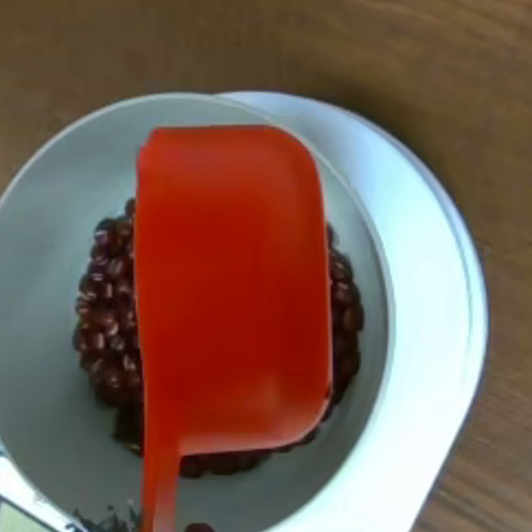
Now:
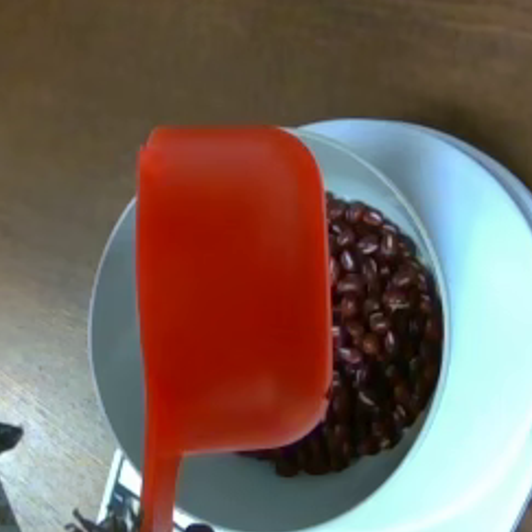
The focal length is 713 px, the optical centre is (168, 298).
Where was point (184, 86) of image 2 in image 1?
[61, 43]
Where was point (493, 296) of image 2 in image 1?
[410, 286]
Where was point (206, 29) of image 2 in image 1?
out of view
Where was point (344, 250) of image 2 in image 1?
hidden
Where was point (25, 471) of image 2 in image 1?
out of view
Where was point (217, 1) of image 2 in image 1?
out of view
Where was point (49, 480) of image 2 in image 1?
out of view
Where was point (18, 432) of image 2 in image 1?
out of view
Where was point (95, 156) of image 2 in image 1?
out of view
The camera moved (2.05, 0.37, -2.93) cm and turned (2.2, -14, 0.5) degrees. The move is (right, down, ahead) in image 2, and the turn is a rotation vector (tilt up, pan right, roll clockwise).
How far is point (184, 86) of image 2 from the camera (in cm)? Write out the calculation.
Match in image 1: (61, 43)
Lens distortion: small
Corrected for the turn = (61, 43) rotated by (-2.2, 14, -0.5) degrees = (234, 75)
Parallax in x = 234 - 184 = 50 px
Pixels from centre = 234 - 168 = 66 px
Depth = (focal length * move right - pixels from centre * move ahead) / parallax = (713 * 2.05 - 66 * (-2.93)) / 50 = (1461.65 - (-193.38)) / 50 = 1655.03 / 50 = 33.1 cm
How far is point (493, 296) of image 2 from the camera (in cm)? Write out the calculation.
Match in image 1: (410, 286)
Lens distortion: small
Corrected for the turn = (410, 286) rotated by (-2.2, 14, -0.5) degrees = (627, 311)
Parallax in x = 627 - 493 = 134 px
Pixels from centre = 627 - 168 = 459 px
Depth = (focal length * move right - pixels from centre * move ahead) / parallax = (713 * 2.05 - 459 * (-2.93)) / 134 = (1461.65 - (-1344.87)) / 134 = 2806.52 / 134 = 20.9 cm
